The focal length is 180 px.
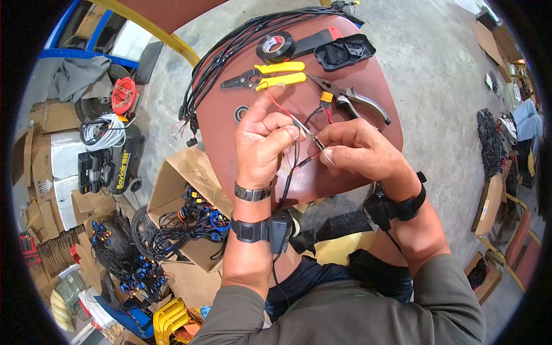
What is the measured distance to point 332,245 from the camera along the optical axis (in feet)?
1.779

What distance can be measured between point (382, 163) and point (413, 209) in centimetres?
10.9

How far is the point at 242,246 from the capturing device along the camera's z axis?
0.282 metres

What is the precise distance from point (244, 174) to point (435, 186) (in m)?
0.985

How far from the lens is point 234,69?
0.298 m

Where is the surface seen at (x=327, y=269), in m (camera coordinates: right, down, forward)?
(0.140, 0.280, 0.458)

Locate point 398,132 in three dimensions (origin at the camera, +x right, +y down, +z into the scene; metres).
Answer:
(0.219, -0.080, 0.268)

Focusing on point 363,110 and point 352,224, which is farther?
point 352,224

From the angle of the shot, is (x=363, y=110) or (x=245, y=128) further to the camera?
(x=363, y=110)

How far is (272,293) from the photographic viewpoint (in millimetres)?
379

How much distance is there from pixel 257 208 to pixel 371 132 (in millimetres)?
196

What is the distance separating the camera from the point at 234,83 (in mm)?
295

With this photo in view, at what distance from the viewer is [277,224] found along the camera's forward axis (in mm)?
264

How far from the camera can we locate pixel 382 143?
18.9 cm

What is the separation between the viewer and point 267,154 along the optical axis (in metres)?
0.220

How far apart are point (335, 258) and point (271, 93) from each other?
51.3 cm

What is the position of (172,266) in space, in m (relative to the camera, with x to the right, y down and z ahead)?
(-0.772, 0.651, 0.958)

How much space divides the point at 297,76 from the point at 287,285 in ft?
1.509

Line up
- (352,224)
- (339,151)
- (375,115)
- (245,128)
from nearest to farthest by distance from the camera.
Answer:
1. (339,151)
2. (245,128)
3. (375,115)
4. (352,224)

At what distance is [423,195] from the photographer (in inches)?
8.15

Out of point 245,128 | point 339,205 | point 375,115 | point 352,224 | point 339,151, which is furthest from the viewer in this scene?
point 339,205

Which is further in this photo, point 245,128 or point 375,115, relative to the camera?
point 375,115

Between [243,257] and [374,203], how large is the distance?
0.796ft
